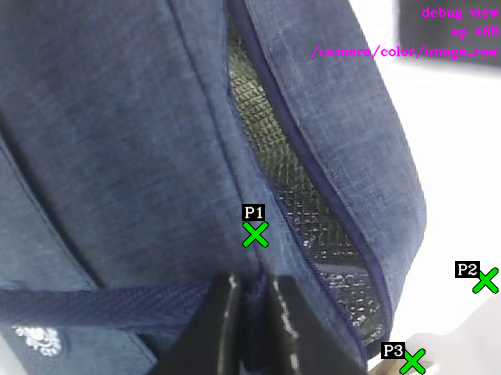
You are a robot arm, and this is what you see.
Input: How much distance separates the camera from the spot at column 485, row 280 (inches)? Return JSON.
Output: {"answer_in": 20.6}
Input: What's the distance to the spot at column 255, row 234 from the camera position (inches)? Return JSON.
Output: {"answer_in": 4.3}
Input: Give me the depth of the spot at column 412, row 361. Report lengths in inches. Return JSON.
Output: {"answer_in": 43.4}
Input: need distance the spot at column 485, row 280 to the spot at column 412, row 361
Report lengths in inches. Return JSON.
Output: {"answer_in": 26.0}
